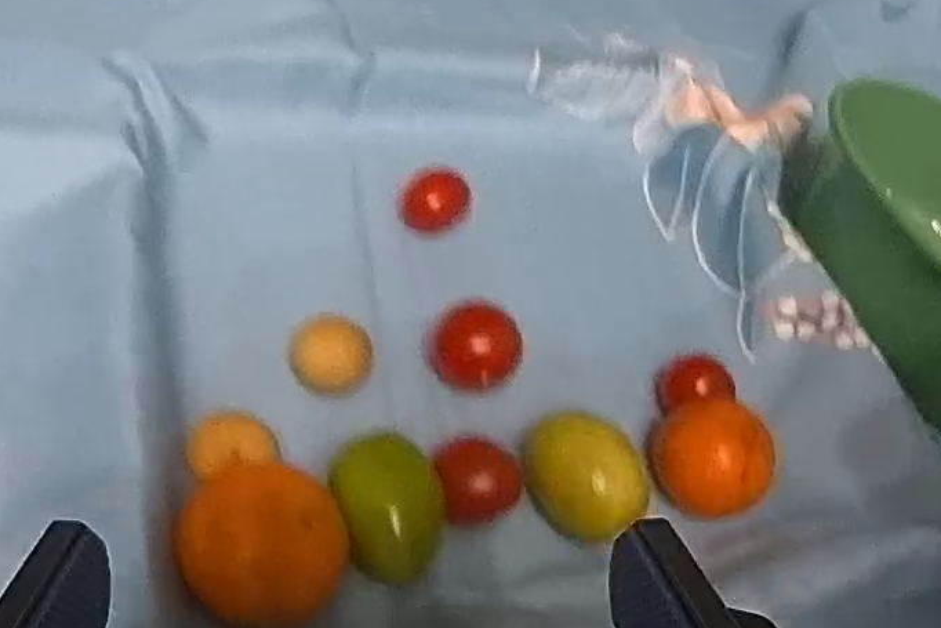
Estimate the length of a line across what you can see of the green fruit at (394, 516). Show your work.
True size ≈ 4.2 cm
Endpoints: (368, 435), (415, 578)
Apparent size = √((415 − 368)² + (578 − 435)²) = 151 px
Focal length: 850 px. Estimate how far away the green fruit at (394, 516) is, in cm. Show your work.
Distance = focal length × true size / apparent size = 850 × 4.2 / 151 = 23.6 cm
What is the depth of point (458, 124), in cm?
39.3
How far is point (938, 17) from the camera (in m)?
0.634
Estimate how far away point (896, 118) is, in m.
0.386
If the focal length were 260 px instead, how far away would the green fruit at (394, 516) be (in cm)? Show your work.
Distance = focal length × true size / apparent size = 260 × 4.2 / 151 = 7.2 cm
